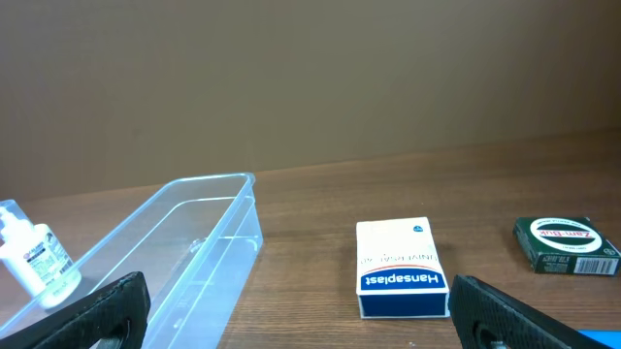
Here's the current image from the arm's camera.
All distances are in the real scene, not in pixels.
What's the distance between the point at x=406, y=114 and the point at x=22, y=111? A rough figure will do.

roughly 768 mm

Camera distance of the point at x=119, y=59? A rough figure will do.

About 569 mm from the camera.

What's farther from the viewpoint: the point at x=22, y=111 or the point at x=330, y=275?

That would be the point at x=22, y=111.

